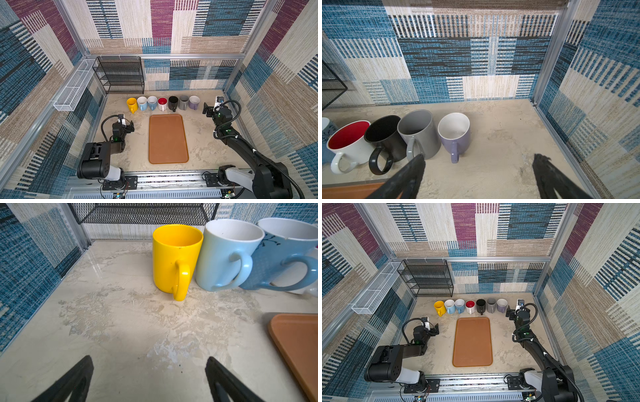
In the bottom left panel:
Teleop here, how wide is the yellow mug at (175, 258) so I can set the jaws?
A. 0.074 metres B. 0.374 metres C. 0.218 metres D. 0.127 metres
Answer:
A
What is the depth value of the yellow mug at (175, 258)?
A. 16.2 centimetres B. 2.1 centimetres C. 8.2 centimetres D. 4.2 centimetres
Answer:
A
